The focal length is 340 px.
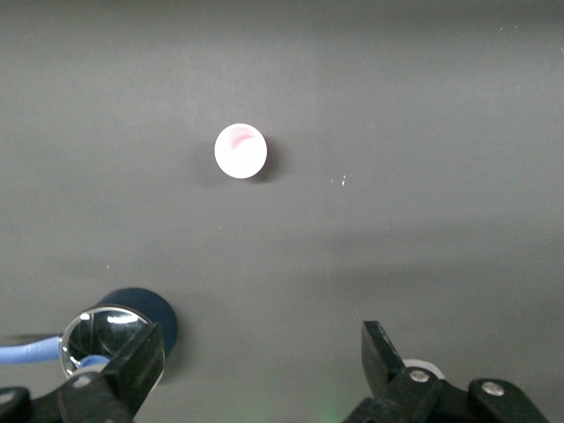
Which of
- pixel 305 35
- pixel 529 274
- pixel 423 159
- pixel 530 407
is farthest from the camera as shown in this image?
pixel 529 274

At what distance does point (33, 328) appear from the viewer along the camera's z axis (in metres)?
0.643

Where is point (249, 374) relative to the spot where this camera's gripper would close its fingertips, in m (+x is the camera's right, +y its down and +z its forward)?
(-0.058, 0.245, 0.495)

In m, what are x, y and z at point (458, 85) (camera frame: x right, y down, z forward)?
(0.282, -0.210, 0.550)

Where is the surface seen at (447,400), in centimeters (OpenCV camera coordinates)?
(4.8, 5.5, 10.0)

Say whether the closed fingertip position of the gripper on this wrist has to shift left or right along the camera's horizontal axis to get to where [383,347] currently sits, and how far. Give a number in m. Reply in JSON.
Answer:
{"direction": "right", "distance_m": 0.046}

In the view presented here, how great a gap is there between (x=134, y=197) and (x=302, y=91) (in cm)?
34.0

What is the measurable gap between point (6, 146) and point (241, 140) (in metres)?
0.413

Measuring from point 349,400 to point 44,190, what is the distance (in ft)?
2.253

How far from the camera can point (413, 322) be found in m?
0.634

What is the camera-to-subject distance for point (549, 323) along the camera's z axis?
24.88 inches

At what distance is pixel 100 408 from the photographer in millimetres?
89

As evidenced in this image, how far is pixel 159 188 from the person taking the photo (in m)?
0.588

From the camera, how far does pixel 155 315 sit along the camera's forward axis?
592mm

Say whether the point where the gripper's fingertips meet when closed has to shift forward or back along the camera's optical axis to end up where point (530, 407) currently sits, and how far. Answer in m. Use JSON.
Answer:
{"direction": "back", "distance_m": 0.074}

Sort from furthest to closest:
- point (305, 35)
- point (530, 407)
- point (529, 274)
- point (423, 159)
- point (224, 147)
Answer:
point (529, 274) → point (423, 159) → point (305, 35) → point (224, 147) → point (530, 407)

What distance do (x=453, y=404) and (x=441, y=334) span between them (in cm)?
61.6

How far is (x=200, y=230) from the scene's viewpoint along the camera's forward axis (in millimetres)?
603

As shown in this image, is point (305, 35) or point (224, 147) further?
point (305, 35)

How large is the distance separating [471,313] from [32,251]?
2.669 feet

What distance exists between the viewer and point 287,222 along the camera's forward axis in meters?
0.599

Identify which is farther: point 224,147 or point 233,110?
point 233,110

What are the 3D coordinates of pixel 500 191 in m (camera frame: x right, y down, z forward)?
(0.372, -0.041, 0.584)

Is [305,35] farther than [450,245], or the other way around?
[450,245]

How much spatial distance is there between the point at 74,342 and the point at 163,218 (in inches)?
9.80

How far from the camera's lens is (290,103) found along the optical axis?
558 mm

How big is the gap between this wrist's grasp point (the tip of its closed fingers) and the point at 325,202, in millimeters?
442
